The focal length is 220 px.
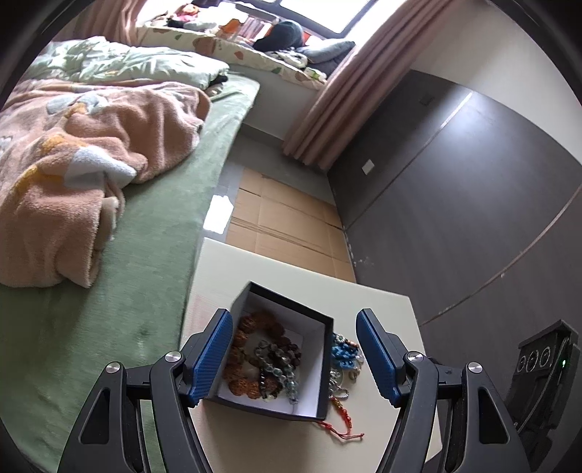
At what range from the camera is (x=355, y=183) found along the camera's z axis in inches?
54.94

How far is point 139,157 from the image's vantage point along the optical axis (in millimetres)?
246

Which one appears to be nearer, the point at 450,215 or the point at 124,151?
the point at 124,151

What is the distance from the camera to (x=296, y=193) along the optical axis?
137.7cm

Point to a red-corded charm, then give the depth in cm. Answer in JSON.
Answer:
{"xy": [343, 413], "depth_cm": 22.8}

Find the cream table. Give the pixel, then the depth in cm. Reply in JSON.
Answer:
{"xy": [255, 269], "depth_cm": 30.1}

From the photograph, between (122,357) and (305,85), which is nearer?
(122,357)

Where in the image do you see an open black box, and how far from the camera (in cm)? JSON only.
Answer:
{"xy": [280, 349], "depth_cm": 21.7}

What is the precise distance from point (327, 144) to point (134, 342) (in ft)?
5.557

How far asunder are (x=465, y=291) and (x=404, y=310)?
0.407m

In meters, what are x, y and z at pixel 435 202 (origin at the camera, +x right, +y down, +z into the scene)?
(0.622, -0.221, 0.813)

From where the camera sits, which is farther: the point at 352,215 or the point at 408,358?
the point at 352,215

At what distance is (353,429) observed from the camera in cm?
21.6

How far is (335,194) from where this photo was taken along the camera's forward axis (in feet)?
5.229

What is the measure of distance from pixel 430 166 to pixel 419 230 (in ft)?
1.096

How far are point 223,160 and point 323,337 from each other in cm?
41.7

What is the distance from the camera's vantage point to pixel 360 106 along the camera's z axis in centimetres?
128.2

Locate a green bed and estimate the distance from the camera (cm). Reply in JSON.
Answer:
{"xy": [153, 226], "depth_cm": 25.0}

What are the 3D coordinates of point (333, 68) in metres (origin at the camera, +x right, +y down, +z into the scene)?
(0.308, -1.400, 1.258)

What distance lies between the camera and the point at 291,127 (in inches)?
59.59

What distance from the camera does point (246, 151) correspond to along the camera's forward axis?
140.0 cm
